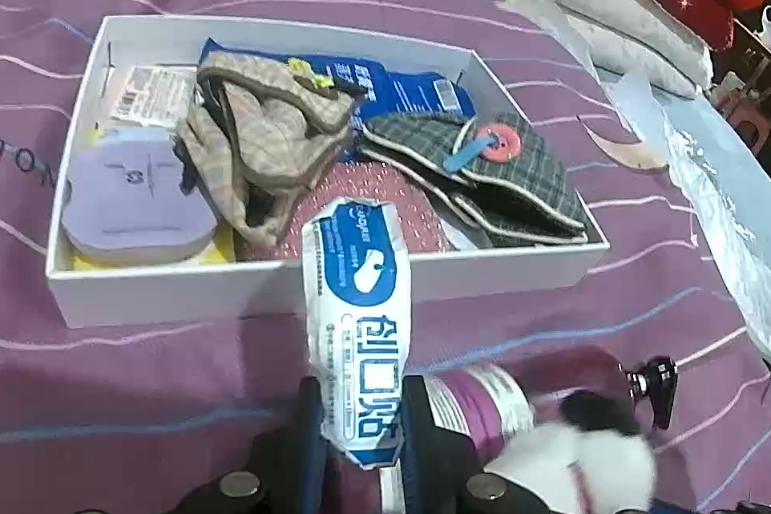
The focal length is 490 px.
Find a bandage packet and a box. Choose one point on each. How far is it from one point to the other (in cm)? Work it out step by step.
Bandage packet: pixel (356, 273), depth ≈ 11.9 cm
Box: pixel (263, 287), depth ≈ 18.6 cm
Difference in the image plane ≈ 3.6 cm
Depth difference = 18.6 - 11.9 = 6.7 cm
Distance = sqrt(difference in the image plane^2 + depth difference^2) = sqrt(3.6^2 + 6.7^2) = 7.6 cm
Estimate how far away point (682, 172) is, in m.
0.541
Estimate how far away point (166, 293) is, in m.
0.172
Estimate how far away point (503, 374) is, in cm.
17.6
